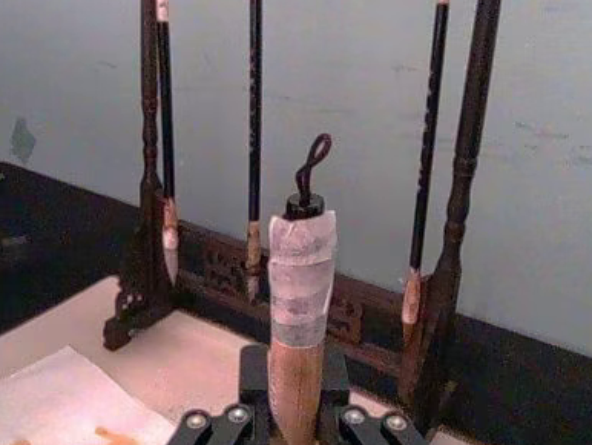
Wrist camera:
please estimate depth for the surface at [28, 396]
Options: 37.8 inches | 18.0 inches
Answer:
18.0 inches
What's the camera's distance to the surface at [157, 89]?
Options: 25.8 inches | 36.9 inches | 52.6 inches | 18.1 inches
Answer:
18.1 inches
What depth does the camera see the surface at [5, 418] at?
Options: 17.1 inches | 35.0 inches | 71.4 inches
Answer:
17.1 inches
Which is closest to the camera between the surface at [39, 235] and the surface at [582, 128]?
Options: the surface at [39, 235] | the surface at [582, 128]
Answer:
the surface at [582, 128]
